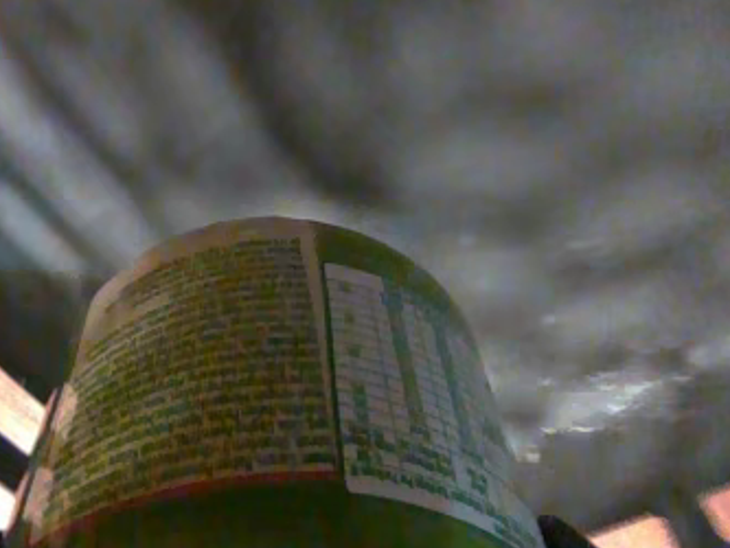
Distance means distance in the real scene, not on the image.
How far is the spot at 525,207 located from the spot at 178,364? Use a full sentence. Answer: As the crow flies, the spot at 525,207 to the spot at 178,364 is 10.1 cm.
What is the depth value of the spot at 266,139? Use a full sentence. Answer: Measured from the camera, the spot at 266,139 is 14.6 cm away.
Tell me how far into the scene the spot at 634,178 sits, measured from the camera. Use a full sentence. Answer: Measured from the camera, the spot at 634,178 is 15.5 cm away.
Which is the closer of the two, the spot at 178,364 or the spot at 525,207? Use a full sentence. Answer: Between the spot at 178,364 and the spot at 525,207, the one closer to the camera is the spot at 178,364.
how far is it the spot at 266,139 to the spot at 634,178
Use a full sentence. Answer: The spot at 266,139 and the spot at 634,178 are 7.6 cm apart.
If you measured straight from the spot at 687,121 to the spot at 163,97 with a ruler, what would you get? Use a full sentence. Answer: A string stretched from the spot at 687,121 to the spot at 163,97 would measure 10.3 cm.
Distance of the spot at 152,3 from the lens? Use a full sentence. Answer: From the lens, the spot at 152,3 is about 13.1 cm away.
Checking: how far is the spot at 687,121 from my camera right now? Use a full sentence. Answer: From the viewpoint of this photo, the spot at 687,121 is 14.9 cm away.
